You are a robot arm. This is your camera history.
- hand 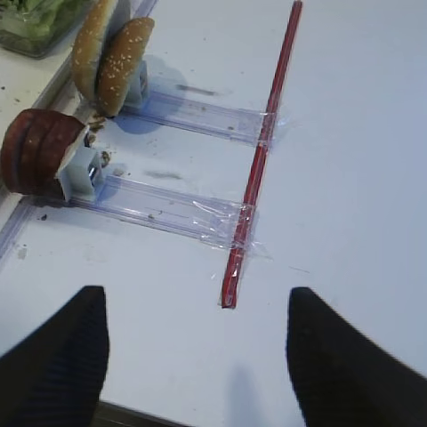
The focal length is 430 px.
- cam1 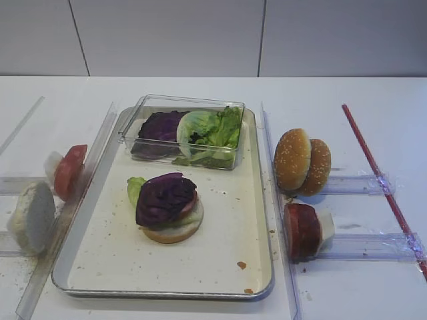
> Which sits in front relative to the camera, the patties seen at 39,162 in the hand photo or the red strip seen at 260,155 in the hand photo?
The patties.
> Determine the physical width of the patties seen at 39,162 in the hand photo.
Around 41 millimeters.
